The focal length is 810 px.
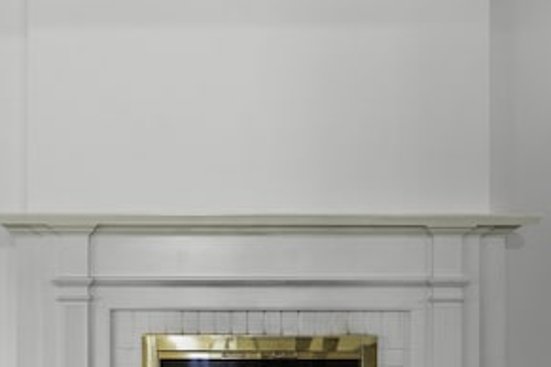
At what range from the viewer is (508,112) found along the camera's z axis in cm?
396

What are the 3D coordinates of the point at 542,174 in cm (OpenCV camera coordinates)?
(126, -3, 394)

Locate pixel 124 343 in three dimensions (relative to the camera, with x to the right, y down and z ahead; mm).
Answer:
(-663, 700, 3455)

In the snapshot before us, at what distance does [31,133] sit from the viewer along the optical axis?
354 cm

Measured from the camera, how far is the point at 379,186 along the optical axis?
363 cm

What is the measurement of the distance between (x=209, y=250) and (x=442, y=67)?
4.27 ft

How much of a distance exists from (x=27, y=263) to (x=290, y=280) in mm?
1149

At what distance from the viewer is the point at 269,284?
11.4 ft

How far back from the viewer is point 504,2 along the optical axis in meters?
4.00

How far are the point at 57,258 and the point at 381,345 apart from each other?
145 cm

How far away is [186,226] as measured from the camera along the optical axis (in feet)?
11.2

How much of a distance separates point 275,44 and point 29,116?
1135mm

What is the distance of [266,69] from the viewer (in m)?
3.65

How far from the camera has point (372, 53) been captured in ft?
12.0

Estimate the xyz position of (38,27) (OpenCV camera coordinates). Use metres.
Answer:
(-1.05, -0.69, 3.59)

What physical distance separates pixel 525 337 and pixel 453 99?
120cm

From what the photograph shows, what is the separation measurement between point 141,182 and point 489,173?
5.09 ft

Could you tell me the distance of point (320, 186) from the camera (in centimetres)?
362
